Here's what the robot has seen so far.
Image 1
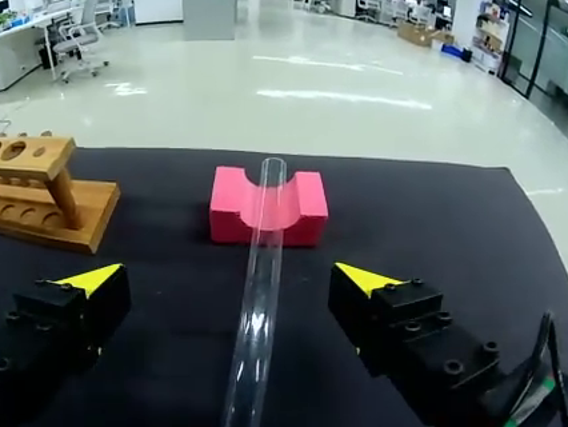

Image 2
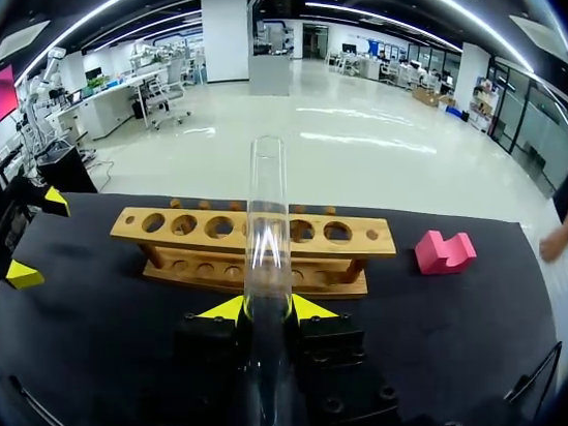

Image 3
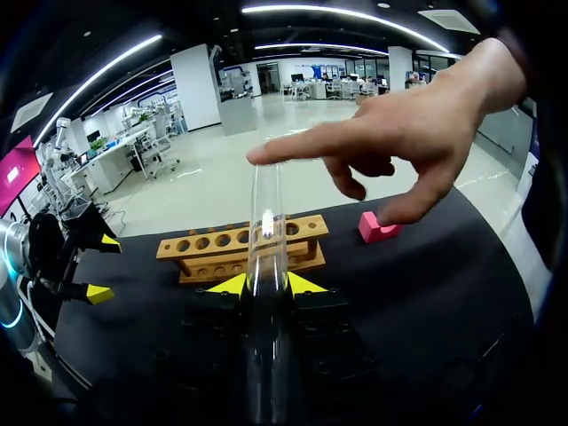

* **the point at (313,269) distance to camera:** 0.3 metres.
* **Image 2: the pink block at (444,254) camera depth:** 0.2 metres.
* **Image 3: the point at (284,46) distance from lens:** 4.4 metres.
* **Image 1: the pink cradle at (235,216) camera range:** 0.2 metres.
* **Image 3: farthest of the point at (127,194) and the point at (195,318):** The point at (127,194).
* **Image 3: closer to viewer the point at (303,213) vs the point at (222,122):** The point at (303,213).
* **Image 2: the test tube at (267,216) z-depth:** 0.1 metres.
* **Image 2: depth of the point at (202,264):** 0.2 metres.
